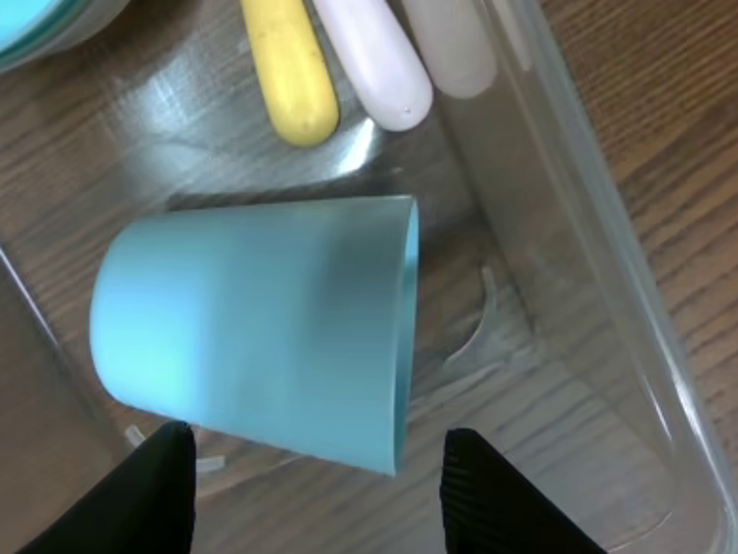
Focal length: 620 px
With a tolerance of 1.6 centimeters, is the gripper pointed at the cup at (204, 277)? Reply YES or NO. NO
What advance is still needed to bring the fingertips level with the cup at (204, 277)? 2.4 inches
